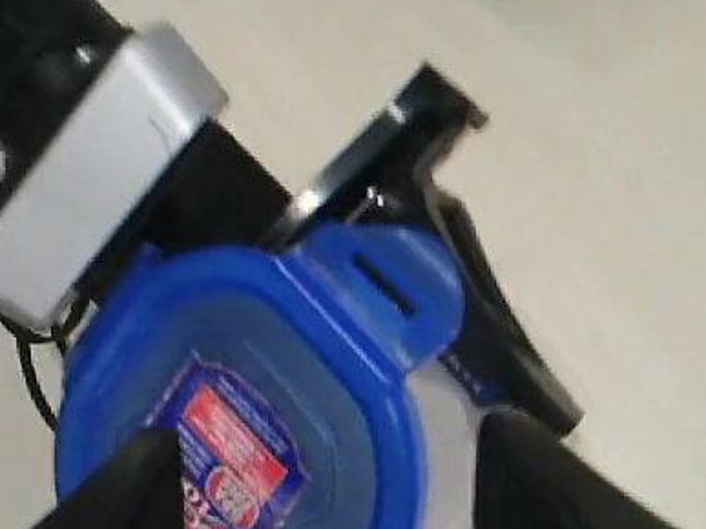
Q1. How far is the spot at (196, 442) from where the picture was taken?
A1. 198 millimeters

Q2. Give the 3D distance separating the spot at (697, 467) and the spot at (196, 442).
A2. 222 millimeters

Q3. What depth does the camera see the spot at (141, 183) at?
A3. 210 millimeters

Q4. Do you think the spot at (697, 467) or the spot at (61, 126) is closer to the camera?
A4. the spot at (61, 126)

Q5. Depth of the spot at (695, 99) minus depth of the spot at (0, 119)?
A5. 150 millimeters

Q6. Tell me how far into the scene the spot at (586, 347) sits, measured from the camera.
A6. 366 millimeters

